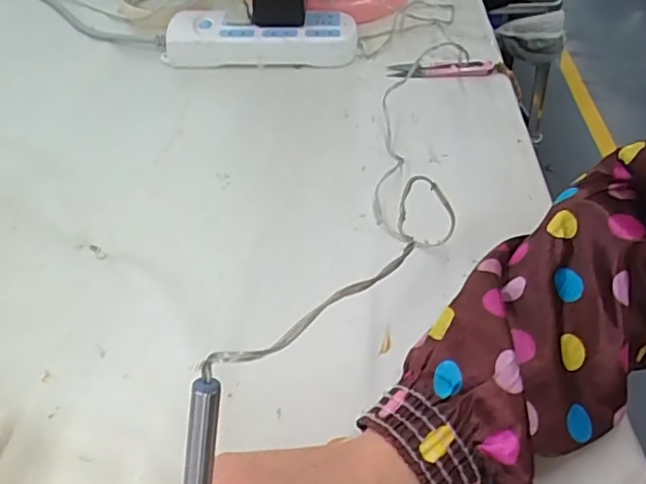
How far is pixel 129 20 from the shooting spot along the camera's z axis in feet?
2.117

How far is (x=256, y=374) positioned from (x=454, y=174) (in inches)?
8.62

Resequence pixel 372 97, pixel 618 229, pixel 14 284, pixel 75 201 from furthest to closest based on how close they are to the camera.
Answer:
pixel 372 97
pixel 75 201
pixel 14 284
pixel 618 229

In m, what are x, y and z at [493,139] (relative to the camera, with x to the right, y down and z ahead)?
(0.144, -0.086, 0.476)

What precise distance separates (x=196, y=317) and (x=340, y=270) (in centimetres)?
9.5

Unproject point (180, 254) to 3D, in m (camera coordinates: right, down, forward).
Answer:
(-0.094, 0.008, 0.395)

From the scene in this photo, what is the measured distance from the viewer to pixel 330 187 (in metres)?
0.446

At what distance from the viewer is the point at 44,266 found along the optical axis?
392mm

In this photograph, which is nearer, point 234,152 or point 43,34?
point 234,152

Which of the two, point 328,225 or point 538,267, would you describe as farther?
point 328,225

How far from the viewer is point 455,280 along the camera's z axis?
373 mm

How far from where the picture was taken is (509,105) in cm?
50.8

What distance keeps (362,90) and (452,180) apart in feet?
0.513

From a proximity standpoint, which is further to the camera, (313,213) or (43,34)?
(43,34)

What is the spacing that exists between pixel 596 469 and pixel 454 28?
488mm

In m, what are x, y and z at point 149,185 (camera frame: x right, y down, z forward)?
(-0.131, -0.044, 0.450)

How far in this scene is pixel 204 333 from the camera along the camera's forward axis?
1.152 ft

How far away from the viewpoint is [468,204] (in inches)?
16.46

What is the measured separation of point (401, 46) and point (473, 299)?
15.87 inches

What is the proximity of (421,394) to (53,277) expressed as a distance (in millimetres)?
253

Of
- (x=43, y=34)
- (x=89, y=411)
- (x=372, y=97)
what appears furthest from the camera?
(x=43, y=34)

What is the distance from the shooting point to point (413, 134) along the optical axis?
1.588ft

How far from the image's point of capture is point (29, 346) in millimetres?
348
